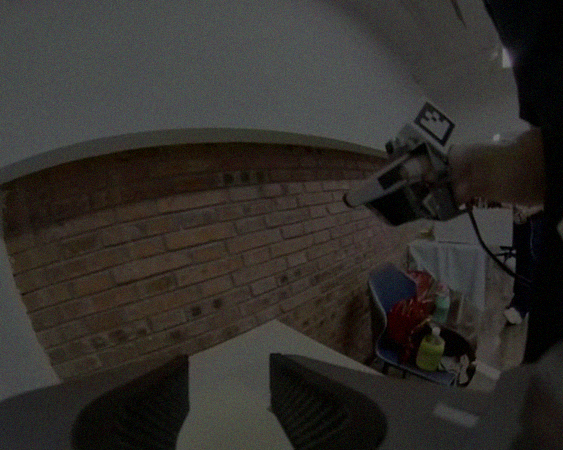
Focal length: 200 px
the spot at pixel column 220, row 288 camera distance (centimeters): 60.7
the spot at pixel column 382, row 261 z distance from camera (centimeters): 132.3
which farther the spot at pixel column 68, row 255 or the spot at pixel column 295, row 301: spot at pixel column 295, row 301
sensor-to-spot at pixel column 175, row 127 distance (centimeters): 42.5
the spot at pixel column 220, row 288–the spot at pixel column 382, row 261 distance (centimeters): 114.9
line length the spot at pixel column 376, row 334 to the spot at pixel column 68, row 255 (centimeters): 123.0
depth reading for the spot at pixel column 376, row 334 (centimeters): 82.5
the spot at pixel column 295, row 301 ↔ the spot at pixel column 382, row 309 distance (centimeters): 39.9
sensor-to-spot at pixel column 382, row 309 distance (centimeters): 81.0
